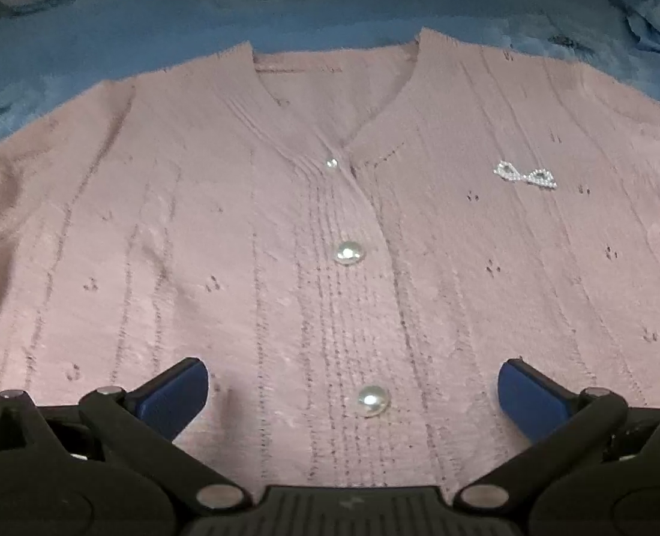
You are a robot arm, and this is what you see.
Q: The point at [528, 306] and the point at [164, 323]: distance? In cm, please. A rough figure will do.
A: About 16 cm.
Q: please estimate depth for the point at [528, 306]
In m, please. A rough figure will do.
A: About 0.19 m.
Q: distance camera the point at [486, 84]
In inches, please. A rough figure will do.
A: About 12 in.
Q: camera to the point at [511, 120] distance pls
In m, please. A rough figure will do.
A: About 0.28 m.
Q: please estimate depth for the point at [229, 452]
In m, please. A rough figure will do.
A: About 0.16 m.
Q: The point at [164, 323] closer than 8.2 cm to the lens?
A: No.
